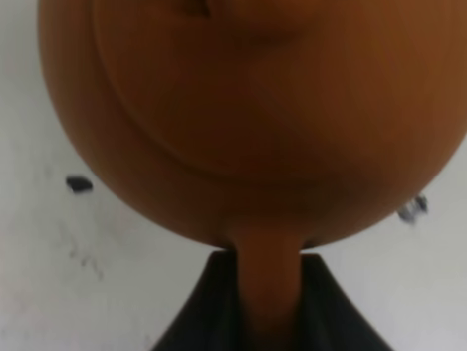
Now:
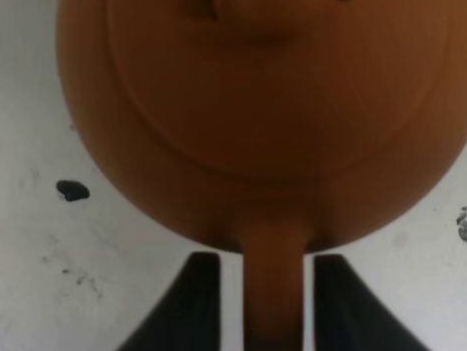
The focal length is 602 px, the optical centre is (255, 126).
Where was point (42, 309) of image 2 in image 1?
[51, 289]
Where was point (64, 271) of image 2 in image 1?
[70, 255]
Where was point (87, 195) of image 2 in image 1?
[90, 189]
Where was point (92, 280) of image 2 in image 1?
[94, 263]
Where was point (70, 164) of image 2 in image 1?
[76, 164]
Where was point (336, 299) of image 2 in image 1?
moved
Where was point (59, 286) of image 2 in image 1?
[66, 268]
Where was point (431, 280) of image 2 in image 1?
[376, 257]
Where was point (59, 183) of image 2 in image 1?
[67, 181]
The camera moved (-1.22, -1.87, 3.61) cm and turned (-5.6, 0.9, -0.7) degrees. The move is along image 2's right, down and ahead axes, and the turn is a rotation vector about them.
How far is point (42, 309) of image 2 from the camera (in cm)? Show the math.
Match in image 1: (51, 289)
Lens distortion: small
Without the rotation = (51, 289) rotated by (5.6, -0.9, 0.7) degrees = (43, 225)
Shift in y = 225 − 309 = -84 px
Pixels from centre = 225 − 126 = 99 px
Depth = (focal length × move down − pixels from centre × move ahead) / shift = (602 × (-1.87) − 99 × 3.61) / (-84) = (-1125.74 − 357.39) / (-84) = -1483.13 / (-84) = 17.7 cm
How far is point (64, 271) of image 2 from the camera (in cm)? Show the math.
Match in image 1: (70, 255)
Lens distortion: small
Without the rotation = (70, 255) rotated by (5.6, -0.9, 0.7) degrees = (61, 193)
Shift in y = 193 − 271 = -78 px
Pixels from centre = 193 − 126 = 67 px
Depth = (focal length × move down − pixels from centre × move ahead) / shift = (602 × (-1.87) − 67 × 3.61) / (-78) = (-1125.74 − 241.87) / (-78) = -1367.61 / (-78) = 17.5 cm
